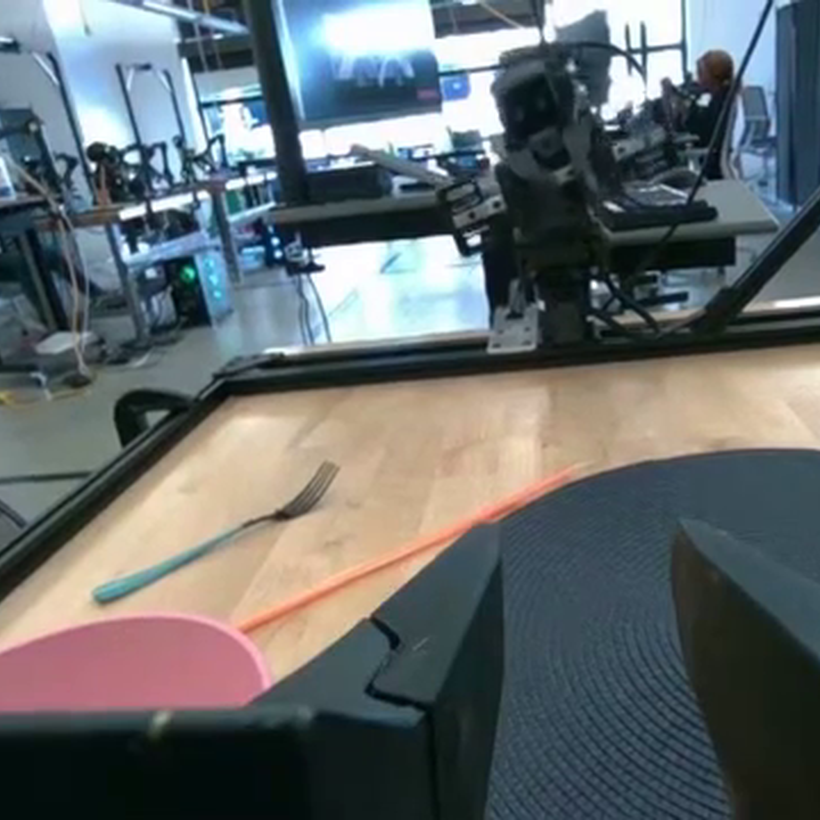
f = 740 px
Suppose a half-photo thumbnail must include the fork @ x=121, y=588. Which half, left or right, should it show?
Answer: left
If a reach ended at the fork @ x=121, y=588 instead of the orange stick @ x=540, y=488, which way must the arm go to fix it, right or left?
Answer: right
